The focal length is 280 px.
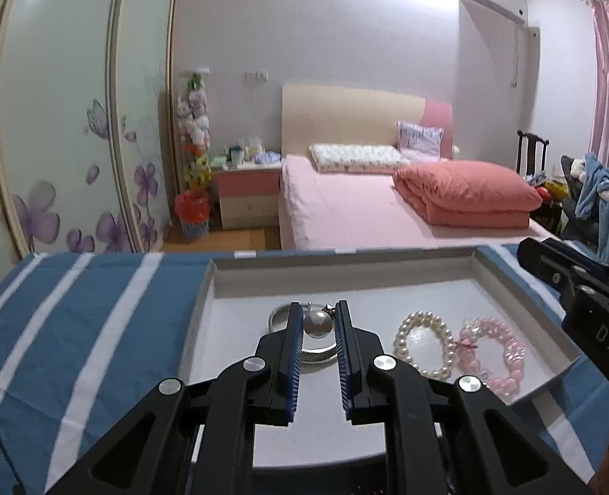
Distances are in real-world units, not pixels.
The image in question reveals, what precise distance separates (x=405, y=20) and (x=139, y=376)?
8.631ft

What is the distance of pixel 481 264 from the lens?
0.994ft

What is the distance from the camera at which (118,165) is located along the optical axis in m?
1.178

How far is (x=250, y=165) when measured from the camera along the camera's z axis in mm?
1843

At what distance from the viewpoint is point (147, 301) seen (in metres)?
0.266

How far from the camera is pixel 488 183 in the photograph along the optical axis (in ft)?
3.507

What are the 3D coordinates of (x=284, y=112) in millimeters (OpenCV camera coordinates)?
(-162, -1004, 1898)

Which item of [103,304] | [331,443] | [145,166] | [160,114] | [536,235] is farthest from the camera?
[160,114]

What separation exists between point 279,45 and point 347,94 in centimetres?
65.2

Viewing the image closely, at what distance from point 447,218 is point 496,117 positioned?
6.569 feet

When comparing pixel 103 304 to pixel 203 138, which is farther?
pixel 203 138

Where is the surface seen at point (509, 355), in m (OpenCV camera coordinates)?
(0.186, 0.102, 0.190)

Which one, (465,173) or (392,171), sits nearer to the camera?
(465,173)

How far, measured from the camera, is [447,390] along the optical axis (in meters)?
0.063

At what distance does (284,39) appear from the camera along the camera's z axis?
5.453ft

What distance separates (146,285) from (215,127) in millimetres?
1979

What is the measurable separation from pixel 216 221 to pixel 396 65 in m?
1.937

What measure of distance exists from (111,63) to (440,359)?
1634 mm

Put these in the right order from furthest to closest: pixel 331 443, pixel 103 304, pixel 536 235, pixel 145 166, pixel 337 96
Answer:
pixel 337 96 → pixel 145 166 → pixel 536 235 → pixel 103 304 → pixel 331 443

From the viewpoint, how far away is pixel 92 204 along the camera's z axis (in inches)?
39.37

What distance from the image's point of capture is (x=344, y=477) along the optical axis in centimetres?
12.8

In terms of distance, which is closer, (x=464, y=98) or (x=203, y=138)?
(x=203, y=138)

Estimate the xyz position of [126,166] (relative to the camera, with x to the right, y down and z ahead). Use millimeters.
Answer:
(-991, -438, 1261)
